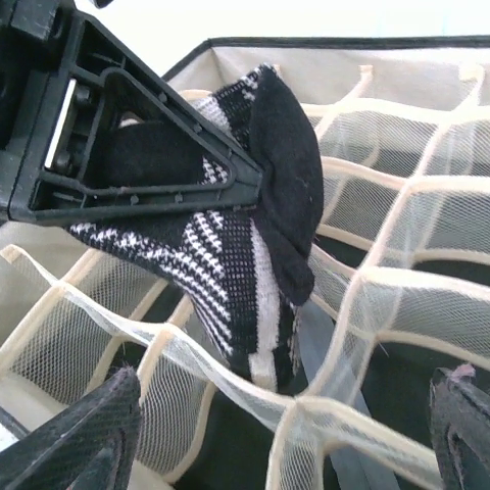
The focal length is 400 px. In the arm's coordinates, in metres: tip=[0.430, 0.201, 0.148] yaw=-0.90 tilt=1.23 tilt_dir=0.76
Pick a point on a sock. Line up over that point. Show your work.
Sock: at (238, 262)
Going straight down, the gripper lands at: (325, 460)
Error right in the picture ≈ -0.019 m
Error up in the picture ≈ 0.055 m
Picture right, in the arm's axes = (cos(yaw), sin(yaw)) = (cos(-0.90), sin(-0.90)) = (0.622, -0.783)
Picture up, in the arm's axes = (-sin(yaw), cos(yaw)) = (0.783, 0.622)
Move = error right * picture right + error up * picture up = -0.019 * (0.622, -0.783) + 0.055 * (0.783, 0.622) = (0.031, 0.049) m
New position = tip + move = (0.430, 0.201) + (0.031, 0.049) = (0.461, 0.250) m
Length of the move = sqrt(0.031^2 + 0.049^2) = 0.058 m
Lined up before moving (within 0.02 m)? 0.058 >= 0.02, so no
